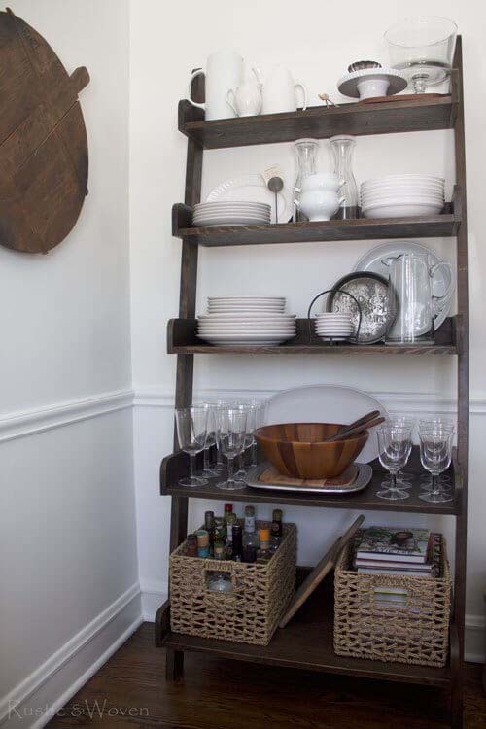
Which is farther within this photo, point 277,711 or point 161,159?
point 161,159

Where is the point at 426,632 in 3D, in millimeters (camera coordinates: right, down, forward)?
(489, 715, 1758)

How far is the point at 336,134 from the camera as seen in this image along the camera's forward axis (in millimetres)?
2064

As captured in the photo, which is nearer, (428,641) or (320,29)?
(428,641)

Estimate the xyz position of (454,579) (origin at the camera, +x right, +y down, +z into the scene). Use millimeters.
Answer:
(619, 631, 1929)

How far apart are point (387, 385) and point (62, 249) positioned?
1078mm

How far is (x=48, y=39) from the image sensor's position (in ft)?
5.90

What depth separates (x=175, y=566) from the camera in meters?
1.94

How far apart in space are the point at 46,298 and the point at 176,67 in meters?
0.98

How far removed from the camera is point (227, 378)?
2.25m

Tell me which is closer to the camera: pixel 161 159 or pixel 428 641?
pixel 428 641

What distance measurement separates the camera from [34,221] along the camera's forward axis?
1703mm

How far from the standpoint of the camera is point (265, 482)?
1.86 metres

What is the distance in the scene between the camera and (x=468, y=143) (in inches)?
78.1

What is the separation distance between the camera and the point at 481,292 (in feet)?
6.56

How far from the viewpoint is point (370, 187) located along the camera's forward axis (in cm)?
182

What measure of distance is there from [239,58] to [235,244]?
0.56 metres

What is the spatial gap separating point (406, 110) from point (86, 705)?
1.92 m

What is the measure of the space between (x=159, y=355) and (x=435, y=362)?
36.7 inches

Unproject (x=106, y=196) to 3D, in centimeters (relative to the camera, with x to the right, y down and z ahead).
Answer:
(-45, -55, 215)

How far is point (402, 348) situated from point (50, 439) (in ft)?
3.28
